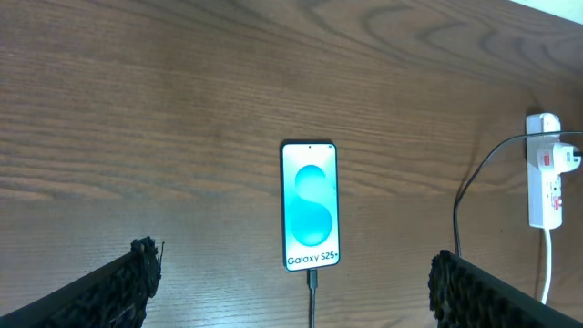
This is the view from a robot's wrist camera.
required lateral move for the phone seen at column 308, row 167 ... right
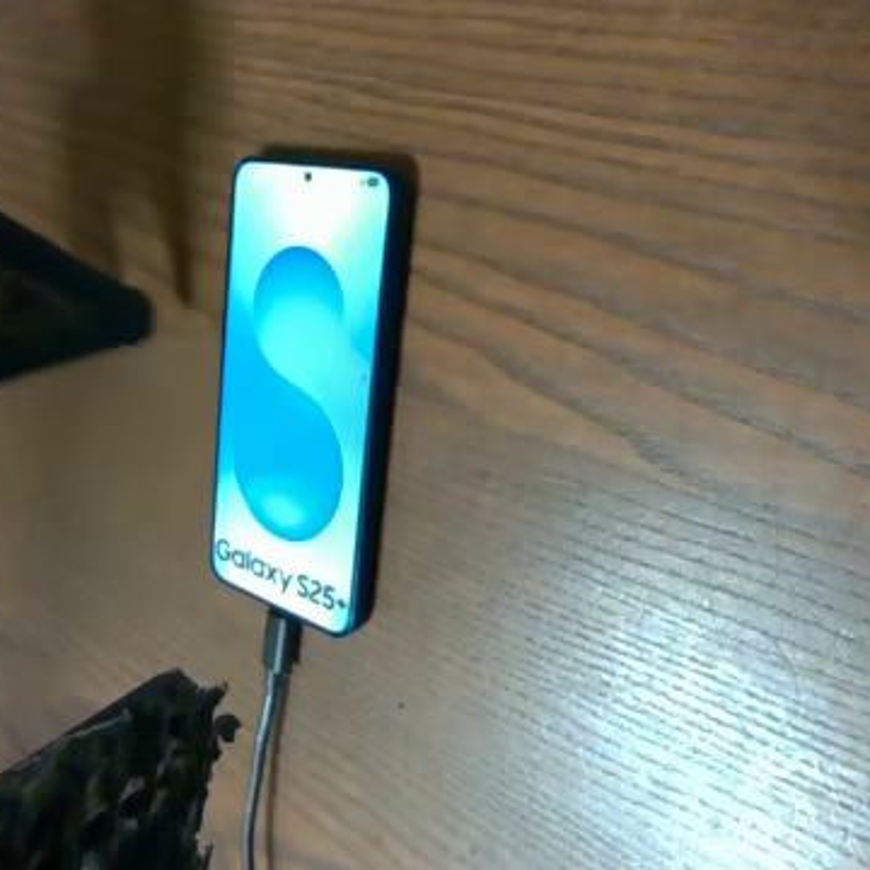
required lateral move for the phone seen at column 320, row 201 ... left
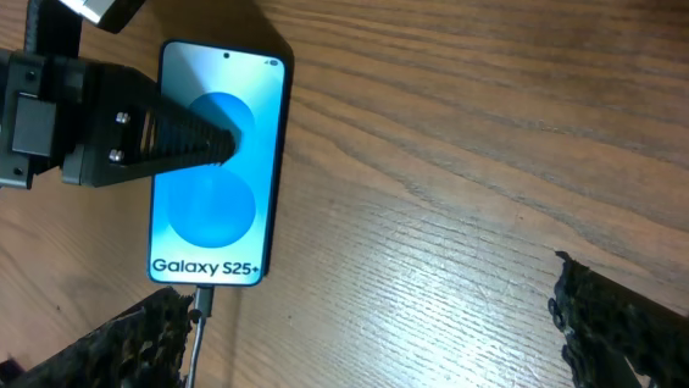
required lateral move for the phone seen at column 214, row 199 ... left
